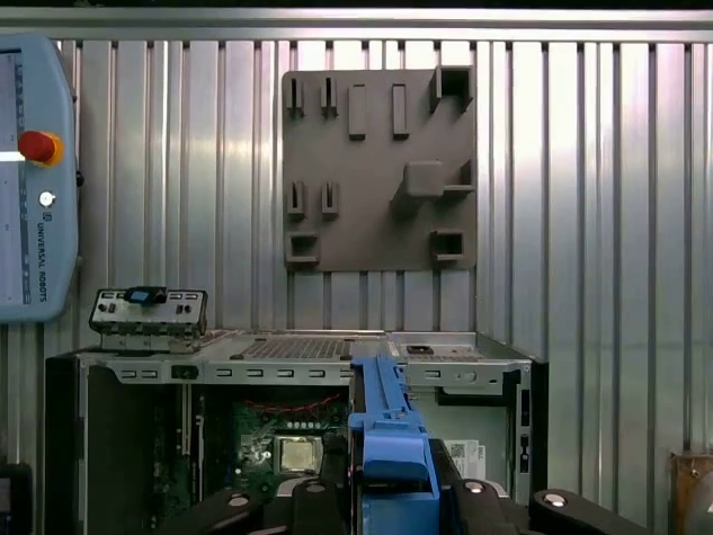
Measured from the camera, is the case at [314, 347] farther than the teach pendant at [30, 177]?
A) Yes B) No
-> B) No
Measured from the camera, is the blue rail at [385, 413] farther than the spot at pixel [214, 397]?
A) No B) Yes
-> A) No
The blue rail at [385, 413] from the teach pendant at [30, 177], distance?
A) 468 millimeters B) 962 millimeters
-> A) 468 millimeters
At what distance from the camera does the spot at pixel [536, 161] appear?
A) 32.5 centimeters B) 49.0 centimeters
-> B) 49.0 centimeters
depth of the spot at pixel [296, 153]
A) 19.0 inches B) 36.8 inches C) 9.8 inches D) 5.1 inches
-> A) 19.0 inches
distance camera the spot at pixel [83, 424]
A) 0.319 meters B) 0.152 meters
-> A) 0.319 meters
